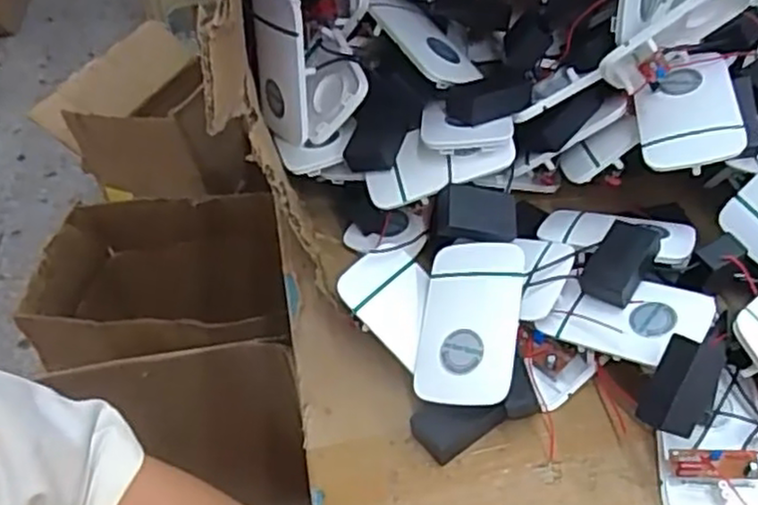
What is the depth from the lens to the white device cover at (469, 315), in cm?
41.0
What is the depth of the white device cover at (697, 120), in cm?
43.3
